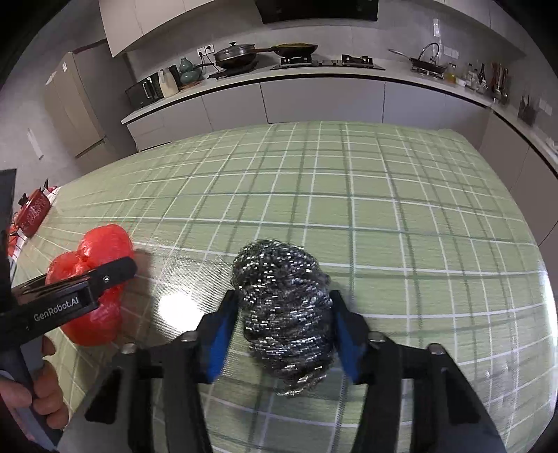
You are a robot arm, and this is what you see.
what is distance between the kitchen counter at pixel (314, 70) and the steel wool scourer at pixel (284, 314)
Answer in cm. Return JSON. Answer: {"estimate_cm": 134.6}
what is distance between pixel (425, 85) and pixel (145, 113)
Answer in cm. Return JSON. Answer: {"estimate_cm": 204.6}
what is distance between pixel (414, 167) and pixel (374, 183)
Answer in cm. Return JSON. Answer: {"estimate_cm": 6.4}
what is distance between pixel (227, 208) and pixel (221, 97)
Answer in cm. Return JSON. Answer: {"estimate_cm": 138.0}
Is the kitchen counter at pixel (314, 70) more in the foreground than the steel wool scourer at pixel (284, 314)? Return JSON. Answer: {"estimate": false}
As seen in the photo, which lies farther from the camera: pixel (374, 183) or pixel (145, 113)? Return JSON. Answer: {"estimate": "pixel (145, 113)"}
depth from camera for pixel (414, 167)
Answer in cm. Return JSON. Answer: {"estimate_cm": 18.8}
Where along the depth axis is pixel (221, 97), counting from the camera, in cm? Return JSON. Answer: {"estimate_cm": 115.4}
